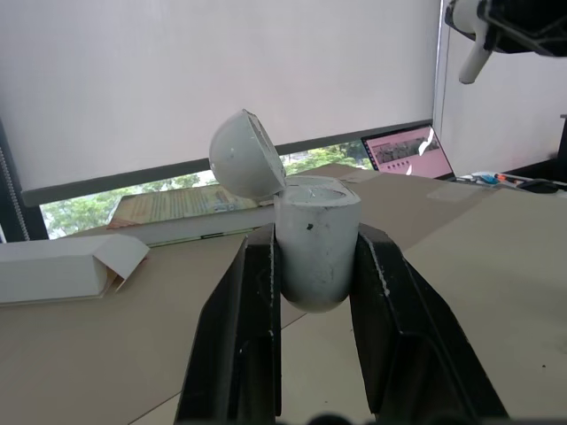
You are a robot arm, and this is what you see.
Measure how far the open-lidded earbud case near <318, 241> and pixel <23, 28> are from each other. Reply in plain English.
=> roughly 73.3 centimeters
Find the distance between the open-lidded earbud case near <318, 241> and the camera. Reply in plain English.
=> The depth is 7.6 centimeters.
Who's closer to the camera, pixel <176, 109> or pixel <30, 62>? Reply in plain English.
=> Pixel <30, 62>, by the look of it.
